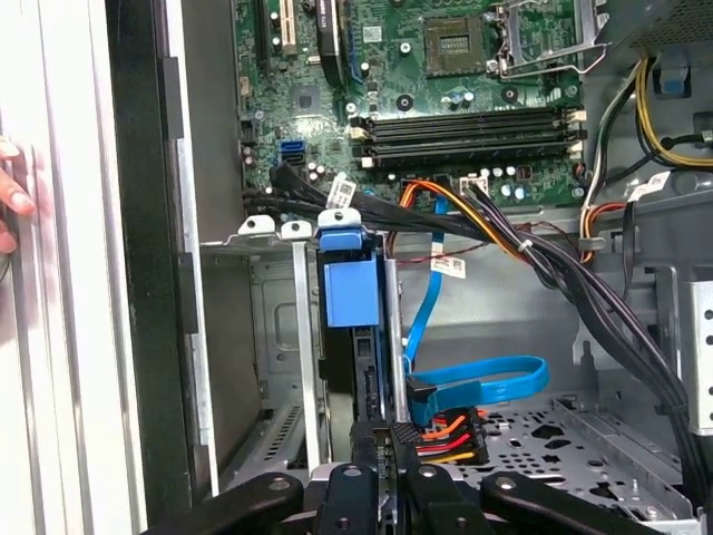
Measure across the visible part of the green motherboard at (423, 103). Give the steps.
Actual span ≈ 24.6 cm
Edges: (240, 103), (580, 103)
Apparent span = 580 - 240 = 340 px
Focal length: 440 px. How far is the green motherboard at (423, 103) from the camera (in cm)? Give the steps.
Depth = focal length · actual span / apparent span = 440 · 24.6 / 340 = 31.8 cm
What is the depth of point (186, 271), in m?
0.173
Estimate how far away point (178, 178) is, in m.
0.172
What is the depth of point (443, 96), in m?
0.318
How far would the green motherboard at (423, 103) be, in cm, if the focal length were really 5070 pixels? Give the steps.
Depth = focal length · actual span / apparent span = 5070 · 24.6 / 340 = 366.8 cm
